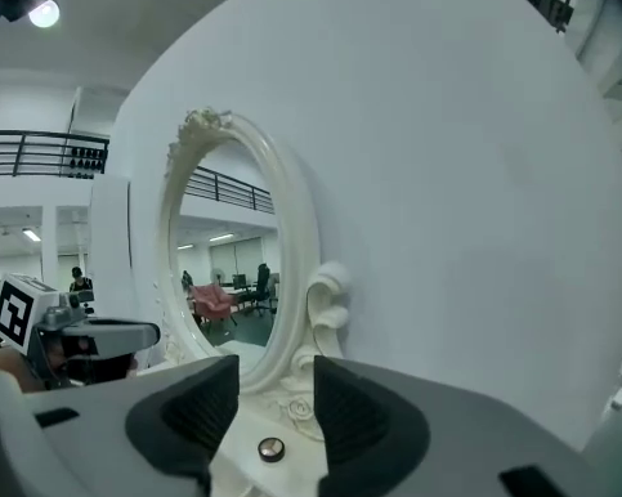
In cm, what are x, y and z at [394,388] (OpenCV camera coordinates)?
(3.5, 5.3, 6.4)

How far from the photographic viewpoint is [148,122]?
2.650 ft

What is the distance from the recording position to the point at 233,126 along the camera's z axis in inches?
13.37

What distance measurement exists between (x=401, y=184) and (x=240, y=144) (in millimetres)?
320

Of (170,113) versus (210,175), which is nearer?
(210,175)

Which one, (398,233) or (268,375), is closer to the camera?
(398,233)

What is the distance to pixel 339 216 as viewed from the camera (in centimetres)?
30.6

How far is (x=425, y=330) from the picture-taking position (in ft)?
0.82

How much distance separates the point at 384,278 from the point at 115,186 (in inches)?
62.57

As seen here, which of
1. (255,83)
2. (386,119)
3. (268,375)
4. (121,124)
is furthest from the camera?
(121,124)

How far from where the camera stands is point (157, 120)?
2.367 feet

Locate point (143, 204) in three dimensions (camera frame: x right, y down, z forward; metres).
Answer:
(-0.853, -0.252, 0.779)

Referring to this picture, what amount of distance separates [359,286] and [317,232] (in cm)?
10.4

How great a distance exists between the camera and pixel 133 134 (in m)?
1.01

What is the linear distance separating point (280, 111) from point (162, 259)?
1.772ft

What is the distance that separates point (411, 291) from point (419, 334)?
0.207 ft

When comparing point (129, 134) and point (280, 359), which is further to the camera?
point (129, 134)

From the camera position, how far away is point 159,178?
671mm

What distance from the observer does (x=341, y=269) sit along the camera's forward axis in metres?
0.28

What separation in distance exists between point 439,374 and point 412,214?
23.3cm

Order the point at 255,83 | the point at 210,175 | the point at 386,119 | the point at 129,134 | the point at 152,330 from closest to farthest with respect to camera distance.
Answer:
1. the point at 152,330
2. the point at 386,119
3. the point at 255,83
4. the point at 210,175
5. the point at 129,134

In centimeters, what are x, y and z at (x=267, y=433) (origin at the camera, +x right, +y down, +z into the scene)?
(-7.5, 37.8, 29.3)

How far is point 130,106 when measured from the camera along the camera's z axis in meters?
1.21
